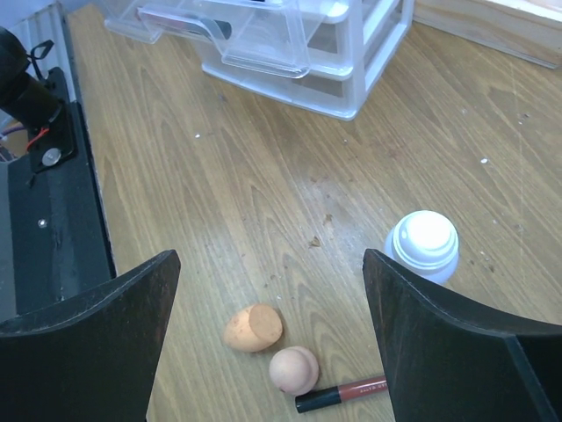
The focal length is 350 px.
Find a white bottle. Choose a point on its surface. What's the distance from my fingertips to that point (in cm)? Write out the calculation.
Where the fingertips would meet: pixel (269, 258), depth ≈ 14.9 cm
White bottle: pixel (422, 242), depth ≈ 17.6 cm
Ahead = object depth − fingertip depth = 17.6 − 14.9 = 2.7 cm
Right of the fingertips ≈ 7.7 cm
Down from the fingertips ≈ -0.5 cm
Straight-line distance = √(ahead² + right² + down²) = √(2.7² + 7.7² + (-0.5)²) = 8.2 cm
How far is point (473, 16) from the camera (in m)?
0.374
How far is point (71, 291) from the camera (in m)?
0.396
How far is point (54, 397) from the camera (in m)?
0.070
